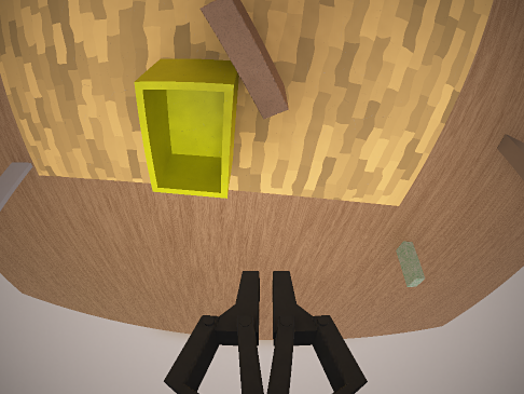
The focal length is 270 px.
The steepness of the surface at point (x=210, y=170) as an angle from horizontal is 90 deg.
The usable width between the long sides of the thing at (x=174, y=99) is 2.9 inches.
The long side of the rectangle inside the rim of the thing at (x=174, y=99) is 4.7 inches.
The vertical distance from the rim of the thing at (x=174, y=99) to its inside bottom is 2.6 inches.
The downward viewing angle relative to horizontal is 45 deg.
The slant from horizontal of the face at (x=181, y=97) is 0 deg.
